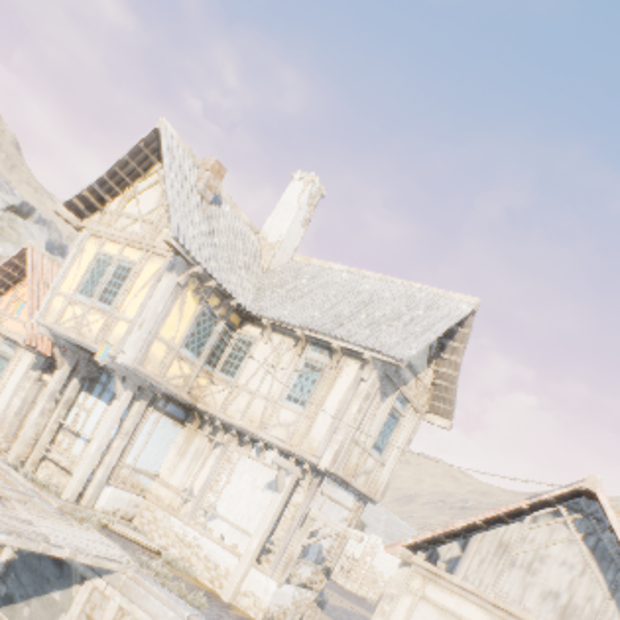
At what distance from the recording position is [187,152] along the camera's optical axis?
58.8 ft

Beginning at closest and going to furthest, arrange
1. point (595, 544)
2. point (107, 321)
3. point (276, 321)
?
point (595, 544) < point (107, 321) < point (276, 321)

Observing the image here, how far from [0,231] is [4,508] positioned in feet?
164

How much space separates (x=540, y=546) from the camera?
489 inches

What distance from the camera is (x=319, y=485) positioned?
1535 centimetres

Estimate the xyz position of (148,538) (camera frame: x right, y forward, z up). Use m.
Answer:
(-4.38, 15.96, -6.16)

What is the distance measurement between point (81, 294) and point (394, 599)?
439 inches

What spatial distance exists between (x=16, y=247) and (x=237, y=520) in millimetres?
46627

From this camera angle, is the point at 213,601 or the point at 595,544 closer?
the point at 595,544

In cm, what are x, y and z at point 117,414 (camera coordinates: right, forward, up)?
(-506, 1591, -274)

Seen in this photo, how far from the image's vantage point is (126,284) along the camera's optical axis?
16199 millimetres

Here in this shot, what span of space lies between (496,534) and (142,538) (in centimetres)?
905

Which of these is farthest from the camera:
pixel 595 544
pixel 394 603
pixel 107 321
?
pixel 107 321

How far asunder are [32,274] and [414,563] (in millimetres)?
14544

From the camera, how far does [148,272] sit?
16126 mm

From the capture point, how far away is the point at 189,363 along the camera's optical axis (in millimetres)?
16886

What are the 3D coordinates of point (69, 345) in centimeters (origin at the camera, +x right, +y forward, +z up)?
(-683, 1750, -105)

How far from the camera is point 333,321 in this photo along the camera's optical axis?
16850mm

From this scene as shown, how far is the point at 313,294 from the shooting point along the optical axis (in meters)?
18.7

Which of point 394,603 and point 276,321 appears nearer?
point 394,603

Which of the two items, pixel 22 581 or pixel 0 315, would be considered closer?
pixel 22 581

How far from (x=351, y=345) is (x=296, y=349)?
175 centimetres

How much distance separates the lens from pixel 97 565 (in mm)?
11598
